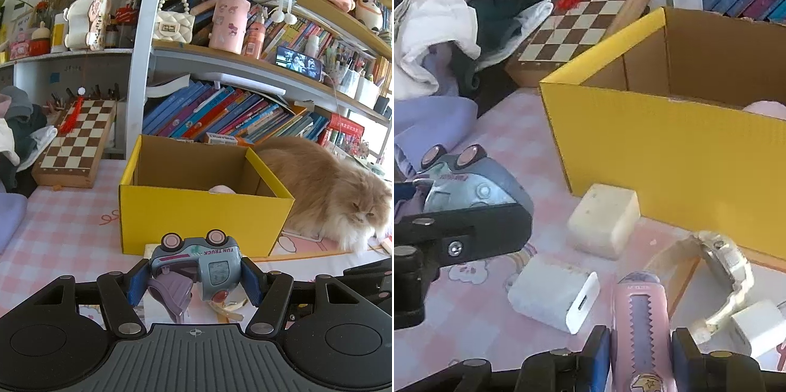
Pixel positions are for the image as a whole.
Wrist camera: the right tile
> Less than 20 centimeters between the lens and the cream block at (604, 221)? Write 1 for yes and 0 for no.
0
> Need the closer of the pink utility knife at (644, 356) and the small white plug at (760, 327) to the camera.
the pink utility knife
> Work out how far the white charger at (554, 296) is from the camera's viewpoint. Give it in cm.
25.7 centimeters
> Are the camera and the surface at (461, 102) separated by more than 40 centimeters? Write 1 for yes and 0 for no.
1
